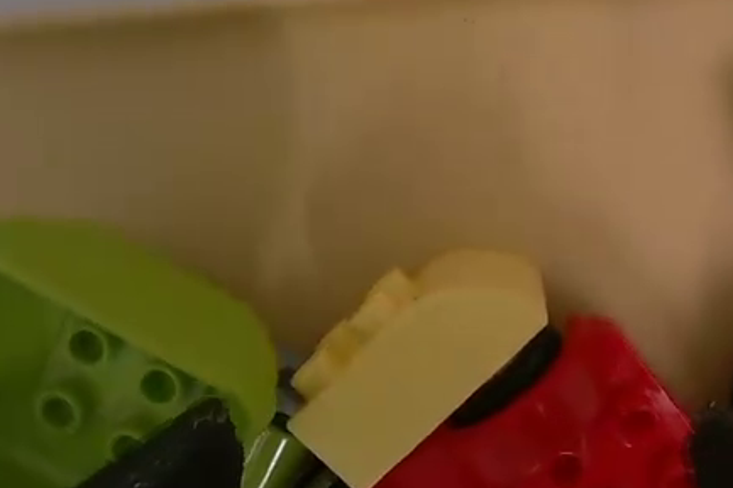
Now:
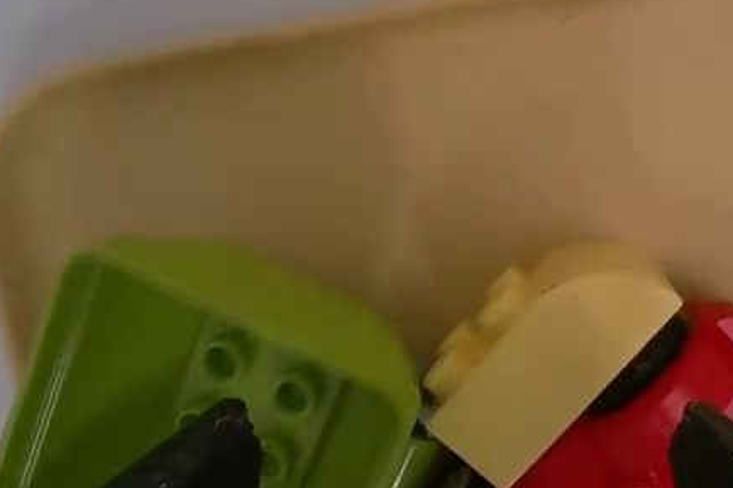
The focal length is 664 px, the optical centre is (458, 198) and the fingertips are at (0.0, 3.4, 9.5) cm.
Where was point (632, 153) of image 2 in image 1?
[524, 162]
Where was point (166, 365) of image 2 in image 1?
[25, 351]
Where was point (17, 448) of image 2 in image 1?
out of view
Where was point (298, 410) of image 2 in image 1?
[167, 398]
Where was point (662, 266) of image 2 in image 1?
[542, 277]
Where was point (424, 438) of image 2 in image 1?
[288, 434]
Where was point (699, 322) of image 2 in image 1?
[574, 337]
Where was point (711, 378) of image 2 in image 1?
[578, 395]
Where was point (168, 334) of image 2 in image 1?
[26, 320]
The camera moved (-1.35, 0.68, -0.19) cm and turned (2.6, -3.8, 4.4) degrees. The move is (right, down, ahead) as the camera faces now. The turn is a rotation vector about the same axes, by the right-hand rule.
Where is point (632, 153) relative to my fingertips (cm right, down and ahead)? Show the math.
Match in image 1: (524, 162)
Lens distortion: small
With the camera's turn undone = (524, 162) rotated by (-2.6, 3.8, -4.4) degrees = (567, 185)
Disparity in x = 567 - 632 = -65 px
Pixels from centre = 567 - 458 = 109 px
Depth = (focal length × move right - pixels from centre × move ahead) / disparity = (664 × (-1.35) - 109 × (-0.19)) / (-65) = (-896.4 - (-20.71)) / (-65) = -875.69 / (-65) = 13.5 cm
Right of the camera = (x - centre x) × depth / focal length = (632 - 458) × 13.5 / 664 = 3.5 cm
Down from the camera = (y - centre y) × depth / focal length = (153 - 198) × 13.5 / 664 = -0.9 cm
From the fingertips = (right, down, depth) - fingertips = (3.5, -0.9, 13.5) - (0.0, 3.4, 9.5) = (3.5, -4.3, 4.0) cm
Between the fingers? no
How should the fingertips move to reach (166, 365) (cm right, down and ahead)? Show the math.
Match in image 1: (25, 351)
Lens distortion: small
With the camera's turn undone = (25, 351) rotated by (-2.6, 3.8, -4.4) degrees = (94, 407)
Disparity in x = 94 - 166 = -72 px
Pixels from centre = 94 - 458 = -364 px
Depth = (focal length × move right - pixels from centre × move ahead) / disparity = (664 × (-1.35) - (-364) × (-0.19)) / (-72) = (-896.4 - 69.16) / (-72) = -965.56 / (-72) = 13.4 cm
Right of the camera = (x - centre x) × depth / focal length = (166 - 458) × 13.4 / 664 = -5.9 cm
Down from the camera = (y - centre y) × depth / focal length = (365 - 198) × 13.4 / 664 = 3.4 cm
From the fingertips = (right, down, depth) - fingertips = (-5.9, 3.4, 13.4) - (0.0, 3.4, 9.5) = (-5.9, 0.0, 3.9) cm
Between the fingers? no
